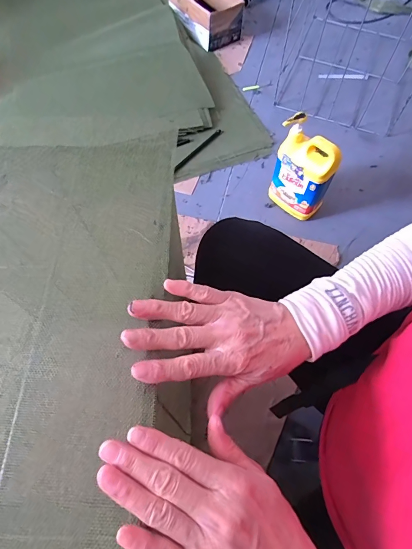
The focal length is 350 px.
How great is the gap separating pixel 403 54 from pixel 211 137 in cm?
82.5

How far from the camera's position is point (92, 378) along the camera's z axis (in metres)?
0.272

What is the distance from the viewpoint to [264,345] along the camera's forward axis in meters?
0.302

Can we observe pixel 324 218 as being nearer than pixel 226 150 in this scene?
Yes

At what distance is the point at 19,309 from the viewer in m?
0.302

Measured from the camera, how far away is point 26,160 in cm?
37.4

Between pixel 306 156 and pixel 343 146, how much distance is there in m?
0.366

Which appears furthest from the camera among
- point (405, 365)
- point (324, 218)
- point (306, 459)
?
point (324, 218)

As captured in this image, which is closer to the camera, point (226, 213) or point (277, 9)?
point (226, 213)

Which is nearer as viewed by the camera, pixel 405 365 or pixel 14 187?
pixel 405 365

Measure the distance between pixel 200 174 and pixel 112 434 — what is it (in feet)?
3.068

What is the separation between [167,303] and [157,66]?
1.098m

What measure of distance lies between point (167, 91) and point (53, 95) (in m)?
0.386

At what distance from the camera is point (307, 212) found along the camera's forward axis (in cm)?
95.1

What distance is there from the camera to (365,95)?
1213 millimetres

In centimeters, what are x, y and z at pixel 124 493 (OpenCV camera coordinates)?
(-5.2, 13.9, 23.0)

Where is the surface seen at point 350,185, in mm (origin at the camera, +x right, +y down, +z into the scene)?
(439, -272, 1051)

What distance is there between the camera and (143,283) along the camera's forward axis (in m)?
0.308

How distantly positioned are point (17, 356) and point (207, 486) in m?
0.177

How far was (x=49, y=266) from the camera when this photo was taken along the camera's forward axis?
31.9cm

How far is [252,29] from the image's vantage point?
1397 mm

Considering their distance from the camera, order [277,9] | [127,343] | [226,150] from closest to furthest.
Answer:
[127,343] → [226,150] → [277,9]

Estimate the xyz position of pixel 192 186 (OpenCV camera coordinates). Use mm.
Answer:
(-41, -271, 1056)
